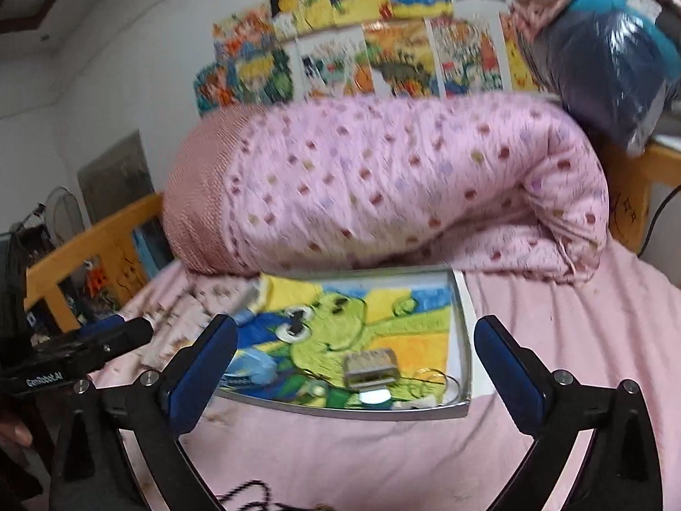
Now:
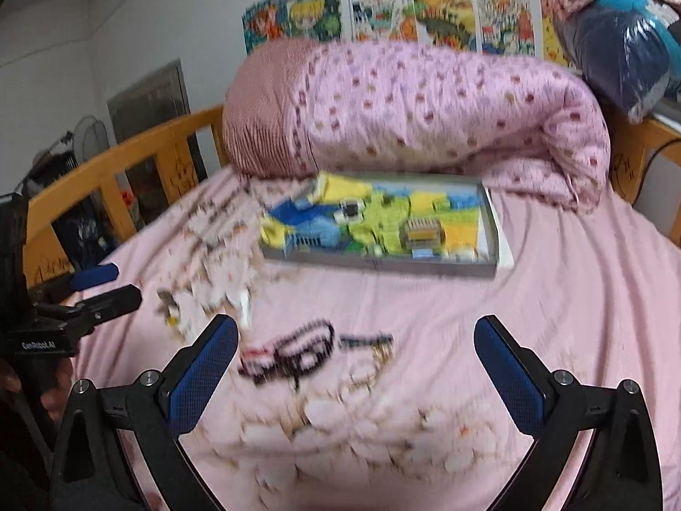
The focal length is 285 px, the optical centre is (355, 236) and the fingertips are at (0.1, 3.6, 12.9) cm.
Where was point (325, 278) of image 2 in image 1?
[261, 424]
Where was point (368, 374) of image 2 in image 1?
out of view
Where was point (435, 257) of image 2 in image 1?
[386, 403]
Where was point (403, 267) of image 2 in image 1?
[348, 415]
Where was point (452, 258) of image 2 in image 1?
[406, 405]
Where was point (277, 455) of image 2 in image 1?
out of view
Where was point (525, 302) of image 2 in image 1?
[505, 443]
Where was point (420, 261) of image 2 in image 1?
[367, 410]
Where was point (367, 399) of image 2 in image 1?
out of view
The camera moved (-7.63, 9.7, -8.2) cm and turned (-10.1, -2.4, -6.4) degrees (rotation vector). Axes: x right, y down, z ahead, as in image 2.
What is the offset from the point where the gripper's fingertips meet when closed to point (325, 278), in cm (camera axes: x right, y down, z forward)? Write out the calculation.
Match in image 1: (261, 424)
Lens distortion: too large to triangulate
Depth by eye ≈ 38.1 cm
Right of the camera ≈ -4.1 cm
Down from the camera ≈ 5.8 cm
From the fingertips = (right, down, depth) - fingertips = (-4.1, 5.8, 38.1) - (0.1, 3.6, 12.9) = (-4.2, 2.2, 25.2) cm
Would closing now pinch that exact spot? no
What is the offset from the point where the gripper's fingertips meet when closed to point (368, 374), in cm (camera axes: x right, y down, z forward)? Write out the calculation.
Match in image 1: out of view, so can't triangulate
Depth by eye ≈ 25.5 cm
Right of the camera ≈ 1.2 cm
Down from the camera ≈ 13.6 cm
From the fingertips = (right, down, depth) - fingertips = (1.2, 13.6, 25.5) - (0.1, 3.6, 12.9) = (1.1, 10.0, 12.6) cm
Would closing now pinch that exact spot? no
